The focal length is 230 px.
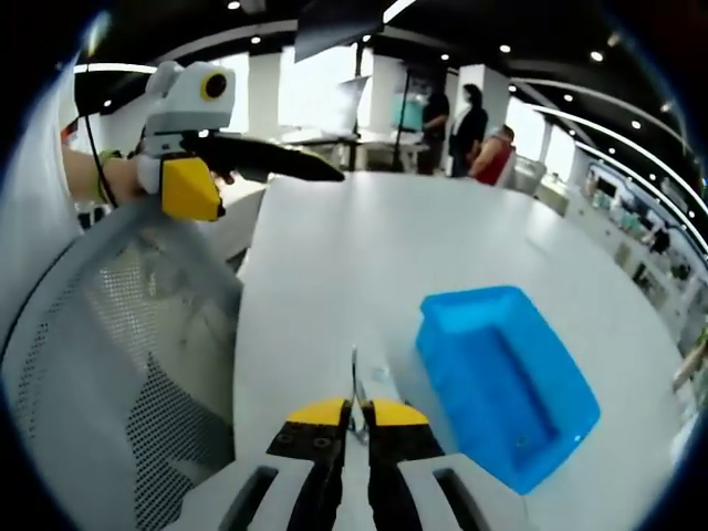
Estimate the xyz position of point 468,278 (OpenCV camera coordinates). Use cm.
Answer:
(15.5, -0.7, 30.1)

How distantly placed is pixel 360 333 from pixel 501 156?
1.68 metres

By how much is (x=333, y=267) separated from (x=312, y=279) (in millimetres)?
35

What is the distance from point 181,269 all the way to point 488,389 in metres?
0.31

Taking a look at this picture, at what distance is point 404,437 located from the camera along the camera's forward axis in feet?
0.21

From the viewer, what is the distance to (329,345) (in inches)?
8.15

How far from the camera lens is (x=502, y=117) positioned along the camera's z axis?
242.4 centimetres

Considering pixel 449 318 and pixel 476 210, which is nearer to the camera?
pixel 449 318

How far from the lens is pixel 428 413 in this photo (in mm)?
160

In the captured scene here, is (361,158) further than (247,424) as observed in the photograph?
Yes

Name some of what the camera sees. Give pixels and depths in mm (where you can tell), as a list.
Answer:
- blue container [503, 382]: 174 mm
- grey mesh chair [122, 364]

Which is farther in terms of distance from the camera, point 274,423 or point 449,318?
point 449,318

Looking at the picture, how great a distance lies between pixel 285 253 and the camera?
0.32 metres

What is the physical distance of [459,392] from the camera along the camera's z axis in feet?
0.45

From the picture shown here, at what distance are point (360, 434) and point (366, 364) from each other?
63 mm

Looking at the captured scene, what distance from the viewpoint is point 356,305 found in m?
0.25

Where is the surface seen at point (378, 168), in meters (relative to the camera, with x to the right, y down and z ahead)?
(0.258, -1.339, 2.502)

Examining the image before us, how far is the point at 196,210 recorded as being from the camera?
0.334 ft
